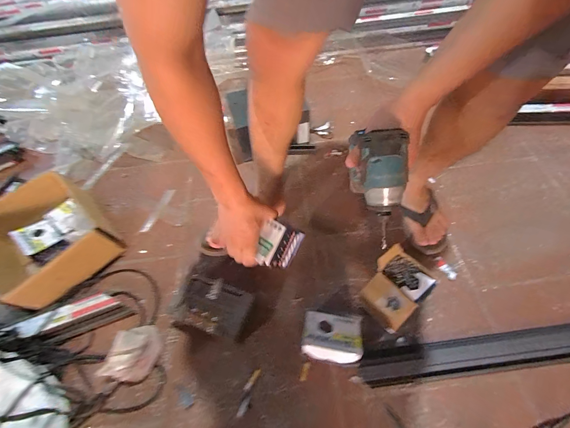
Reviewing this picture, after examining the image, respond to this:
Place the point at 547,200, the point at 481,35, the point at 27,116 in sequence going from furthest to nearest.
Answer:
the point at 27,116, the point at 547,200, the point at 481,35

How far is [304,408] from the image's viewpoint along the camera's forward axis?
58.2 cm

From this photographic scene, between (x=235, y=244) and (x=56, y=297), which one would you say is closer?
(x=235, y=244)

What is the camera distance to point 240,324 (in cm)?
60.8

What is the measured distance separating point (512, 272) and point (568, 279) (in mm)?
124

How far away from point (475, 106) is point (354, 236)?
44.4 centimetres

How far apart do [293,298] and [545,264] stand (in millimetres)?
709

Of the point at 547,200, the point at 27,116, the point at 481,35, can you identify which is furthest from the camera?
the point at 27,116

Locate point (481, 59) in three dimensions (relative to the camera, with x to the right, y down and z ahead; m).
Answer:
(0.218, -0.172, 0.286)

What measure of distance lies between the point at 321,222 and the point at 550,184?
74.6 centimetres

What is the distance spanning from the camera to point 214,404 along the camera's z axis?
0.59 metres

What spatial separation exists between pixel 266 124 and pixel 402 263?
504 mm

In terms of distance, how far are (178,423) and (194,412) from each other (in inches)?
1.70

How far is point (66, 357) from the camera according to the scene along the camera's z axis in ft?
2.20

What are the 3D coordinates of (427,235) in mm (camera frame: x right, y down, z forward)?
(403, 60, 728)

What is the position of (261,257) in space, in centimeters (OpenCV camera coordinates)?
(-4.6, 8.7, 51.1)

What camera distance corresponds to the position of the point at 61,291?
0.70 m

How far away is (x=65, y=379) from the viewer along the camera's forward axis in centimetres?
63.8

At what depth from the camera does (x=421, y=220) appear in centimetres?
73.7

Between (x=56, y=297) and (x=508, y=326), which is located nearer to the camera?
(x=508, y=326)

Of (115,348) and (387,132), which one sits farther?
(115,348)

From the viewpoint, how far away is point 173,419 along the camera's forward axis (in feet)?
1.94

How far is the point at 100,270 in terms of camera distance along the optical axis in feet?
2.58
